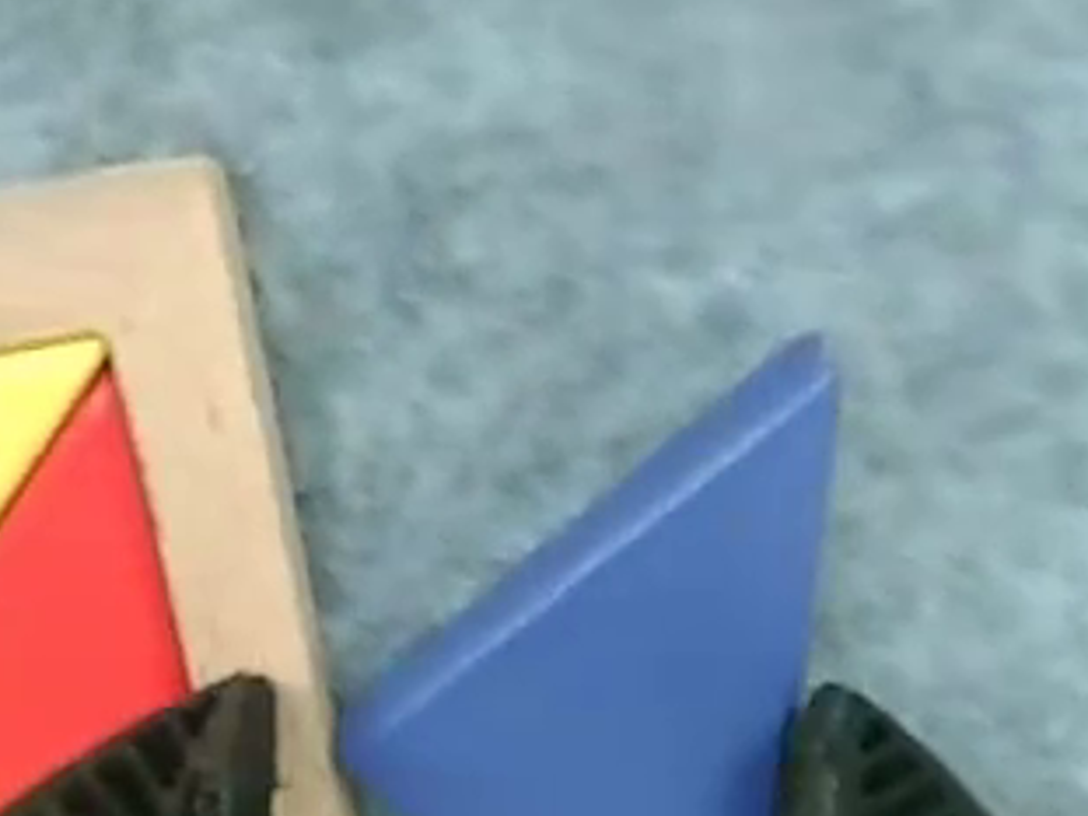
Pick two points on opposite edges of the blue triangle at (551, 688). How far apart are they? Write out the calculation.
True size: about 2.9 cm
Edge pixels: (393, 665), (787, 723)
Apparent size = sqrt((787 - 393)^2 + (723 - 665)^2) = 398 px
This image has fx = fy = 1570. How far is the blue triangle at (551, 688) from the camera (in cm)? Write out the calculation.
Depth = focal length * true size / apparent size = 1570 * 2.9 / 398 = 11.4 cm
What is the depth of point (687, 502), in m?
0.109
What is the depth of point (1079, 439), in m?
0.116
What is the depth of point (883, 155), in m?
0.109
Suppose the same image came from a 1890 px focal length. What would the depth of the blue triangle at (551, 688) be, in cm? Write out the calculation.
Depth = focal length * true size / apparent size = 1890 * 2.9 / 398 = 13.8 cm
